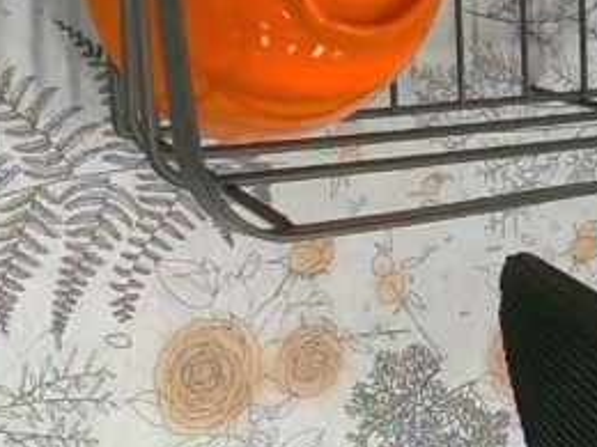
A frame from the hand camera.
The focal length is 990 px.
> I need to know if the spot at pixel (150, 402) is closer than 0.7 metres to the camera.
yes
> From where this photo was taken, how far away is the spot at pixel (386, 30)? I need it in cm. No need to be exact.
approximately 26 centimetres
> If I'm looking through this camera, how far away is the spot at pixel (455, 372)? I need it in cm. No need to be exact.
approximately 40 centimetres
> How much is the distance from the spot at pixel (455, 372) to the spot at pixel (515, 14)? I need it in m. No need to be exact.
approximately 0.14 metres
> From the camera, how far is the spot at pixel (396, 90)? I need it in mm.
approximately 367 millimetres
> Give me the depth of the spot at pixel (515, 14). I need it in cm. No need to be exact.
approximately 39 centimetres
